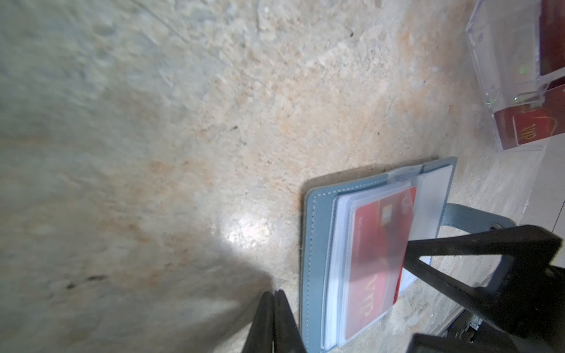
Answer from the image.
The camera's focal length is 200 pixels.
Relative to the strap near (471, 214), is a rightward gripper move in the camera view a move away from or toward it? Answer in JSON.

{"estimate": "toward"}

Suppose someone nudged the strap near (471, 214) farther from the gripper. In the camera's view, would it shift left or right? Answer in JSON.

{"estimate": "right"}

